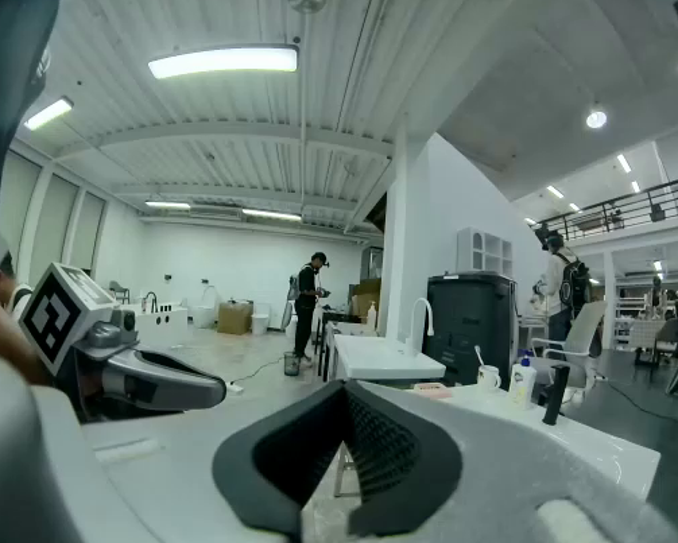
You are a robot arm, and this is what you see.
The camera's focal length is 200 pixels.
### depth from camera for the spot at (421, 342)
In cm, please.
145.6 centimetres.

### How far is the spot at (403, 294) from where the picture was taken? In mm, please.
Roughly 1482 millimetres from the viewpoint.

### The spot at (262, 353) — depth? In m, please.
It's 3.044 metres away.

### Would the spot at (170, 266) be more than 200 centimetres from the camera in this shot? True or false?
True.

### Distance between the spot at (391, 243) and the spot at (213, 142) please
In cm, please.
I'd say 264.7 centimetres.

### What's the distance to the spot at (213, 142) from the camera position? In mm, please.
Roughly 2217 millimetres.

